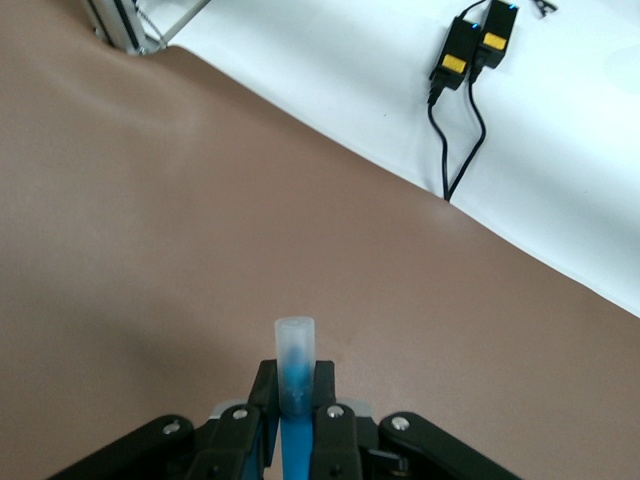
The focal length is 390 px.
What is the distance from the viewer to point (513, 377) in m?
0.436

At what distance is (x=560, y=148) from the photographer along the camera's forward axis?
1.790 ft

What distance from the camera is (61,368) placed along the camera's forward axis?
1.251ft

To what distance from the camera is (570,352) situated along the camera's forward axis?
45.3 cm

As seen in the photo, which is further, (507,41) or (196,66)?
(507,41)

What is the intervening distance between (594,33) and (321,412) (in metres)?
0.776

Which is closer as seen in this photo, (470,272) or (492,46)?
(470,272)

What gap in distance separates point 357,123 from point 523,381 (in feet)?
1.235

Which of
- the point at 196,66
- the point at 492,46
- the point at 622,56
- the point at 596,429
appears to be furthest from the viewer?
the point at 622,56

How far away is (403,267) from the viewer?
459 mm

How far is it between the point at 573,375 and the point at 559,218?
199mm

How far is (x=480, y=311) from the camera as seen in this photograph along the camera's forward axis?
0.455 m

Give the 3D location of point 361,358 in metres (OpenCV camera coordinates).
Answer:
(0.043, 0.128, 0.422)

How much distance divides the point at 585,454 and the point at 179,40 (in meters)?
0.714

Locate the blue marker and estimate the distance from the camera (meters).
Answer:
[295,372], 0.141 meters

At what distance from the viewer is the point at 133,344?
0.396 m

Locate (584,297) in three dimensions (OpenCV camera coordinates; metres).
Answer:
(0.326, 0.070, 0.477)

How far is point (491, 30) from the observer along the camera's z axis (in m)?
0.568
